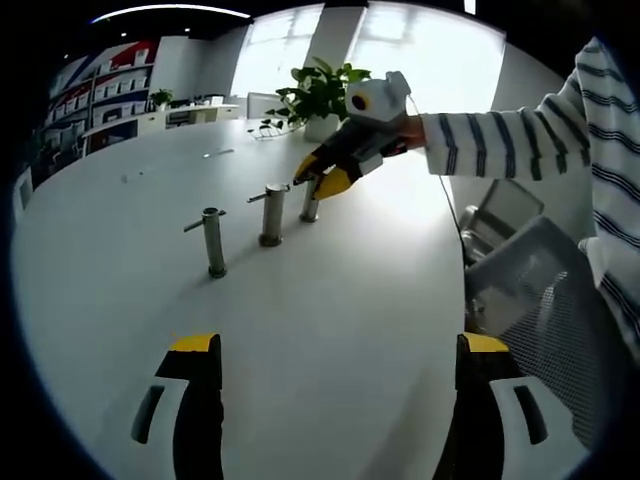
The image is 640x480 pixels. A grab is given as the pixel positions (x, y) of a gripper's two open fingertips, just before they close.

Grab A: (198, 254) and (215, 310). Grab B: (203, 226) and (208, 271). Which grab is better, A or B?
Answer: B

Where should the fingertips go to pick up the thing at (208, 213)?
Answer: [[187, 232], [235, 262]]

